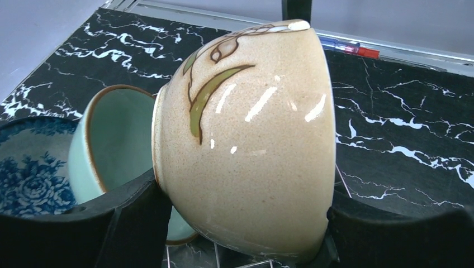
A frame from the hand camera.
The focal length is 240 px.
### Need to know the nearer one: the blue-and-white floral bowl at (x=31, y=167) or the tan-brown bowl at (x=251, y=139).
tan-brown bowl

